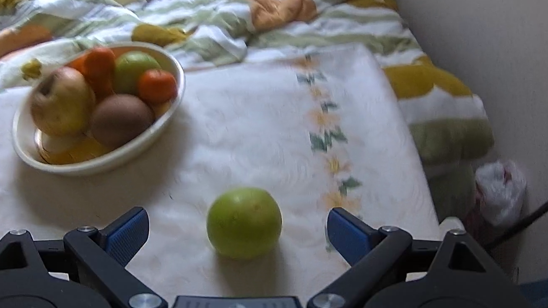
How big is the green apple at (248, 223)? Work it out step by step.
True span ≈ 4.8 cm
Endpoints: (206, 223), (281, 223)
Span in the image = 281 - 206 = 75 px
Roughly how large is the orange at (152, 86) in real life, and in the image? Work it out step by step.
True span ≈ 3.6 cm
Endpoints: (137, 86), (177, 86)
Span in the image = 177 - 137 = 40 px
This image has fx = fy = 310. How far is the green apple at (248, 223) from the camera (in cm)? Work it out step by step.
Depth = focal length × true span / span in the image = 310 × 4.8 / 75 = 19.8 cm
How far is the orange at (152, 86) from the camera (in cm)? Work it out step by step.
Depth = focal length × true span / span in the image = 310 × 3.6 / 40 = 27.9 cm
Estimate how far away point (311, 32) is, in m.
0.768
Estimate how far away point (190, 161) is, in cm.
27.1
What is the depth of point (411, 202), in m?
0.220
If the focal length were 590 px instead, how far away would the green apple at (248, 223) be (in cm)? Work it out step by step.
Depth = focal length × true span / span in the image = 590 × 4.8 / 75 = 37.8 cm
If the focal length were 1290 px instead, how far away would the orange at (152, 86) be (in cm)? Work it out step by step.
Depth = focal length × true span / span in the image = 1290 × 3.6 / 40 = 116.1 cm
